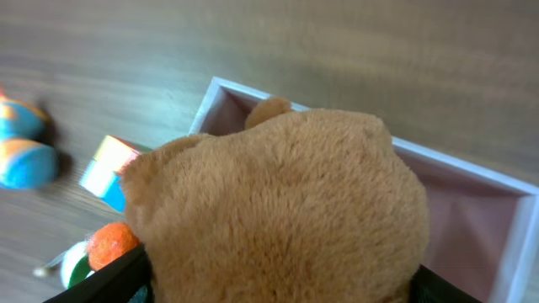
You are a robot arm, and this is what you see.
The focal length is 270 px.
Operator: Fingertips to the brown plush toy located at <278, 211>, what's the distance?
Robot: 3.5 cm
